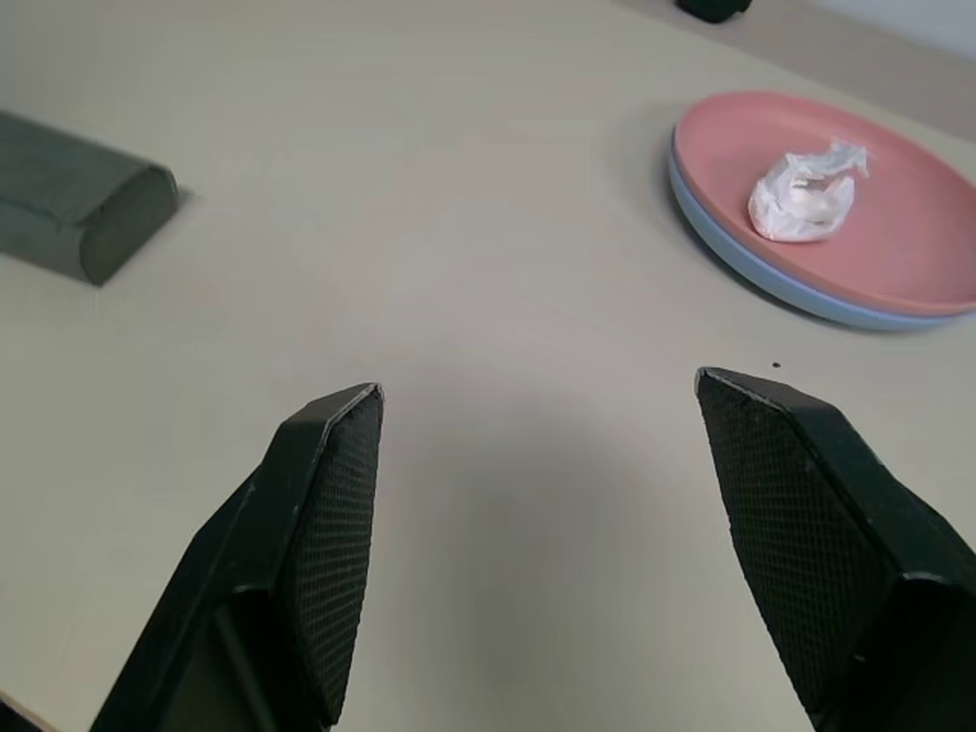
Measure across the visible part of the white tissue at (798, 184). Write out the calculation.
Actual size ≈ 4.7 cm
Edges: (770, 170), (848, 209)
Size in the image = √((848 - 770)² + (209 - 170)²) = 87 px
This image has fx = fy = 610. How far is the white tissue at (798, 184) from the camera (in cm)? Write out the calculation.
Depth = focal length · actual size / size in the image = 610 · 4.7 / 87 = 33.0 cm
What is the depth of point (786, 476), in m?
0.072
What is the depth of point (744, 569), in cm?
8.4
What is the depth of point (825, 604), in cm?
6.5
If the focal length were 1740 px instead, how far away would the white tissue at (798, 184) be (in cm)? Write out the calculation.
Depth = focal length · actual size / size in the image = 1740 · 4.7 / 87 = 94.0 cm
